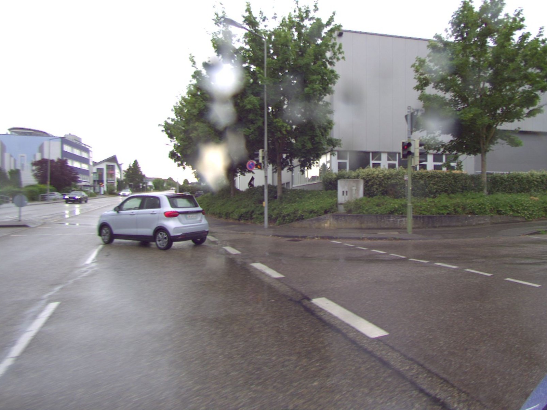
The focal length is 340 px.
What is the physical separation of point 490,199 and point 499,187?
2435 millimetres

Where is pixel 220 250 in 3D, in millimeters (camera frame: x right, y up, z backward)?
(-1439, -1182, -9338)

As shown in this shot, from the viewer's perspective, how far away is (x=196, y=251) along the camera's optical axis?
9348 mm

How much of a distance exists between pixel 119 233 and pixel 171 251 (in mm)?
2294

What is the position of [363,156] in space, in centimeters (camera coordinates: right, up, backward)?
(715, 372, -2662)

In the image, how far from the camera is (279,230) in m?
13.4

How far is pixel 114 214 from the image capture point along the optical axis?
10596 millimetres

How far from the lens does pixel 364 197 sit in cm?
1383

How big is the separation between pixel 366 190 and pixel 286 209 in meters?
4.15

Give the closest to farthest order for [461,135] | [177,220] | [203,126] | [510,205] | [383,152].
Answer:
[177,220], [510,205], [461,135], [203,126], [383,152]

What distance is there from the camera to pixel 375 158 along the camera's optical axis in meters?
26.4

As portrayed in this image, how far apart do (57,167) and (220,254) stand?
68810mm

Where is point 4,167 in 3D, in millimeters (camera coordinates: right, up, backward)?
(-58167, 7812, -76326)

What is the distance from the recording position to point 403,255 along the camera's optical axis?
25.8 feet

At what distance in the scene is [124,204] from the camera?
34.4ft

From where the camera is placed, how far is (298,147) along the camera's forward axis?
16052 mm

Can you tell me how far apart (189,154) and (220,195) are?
5.46 metres

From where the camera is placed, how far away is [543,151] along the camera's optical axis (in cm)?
2583

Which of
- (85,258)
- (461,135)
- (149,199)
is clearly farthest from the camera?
(461,135)

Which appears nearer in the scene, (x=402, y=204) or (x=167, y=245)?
(x=167, y=245)

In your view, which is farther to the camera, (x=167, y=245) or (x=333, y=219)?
(x=333, y=219)

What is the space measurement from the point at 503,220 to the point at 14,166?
92075 mm
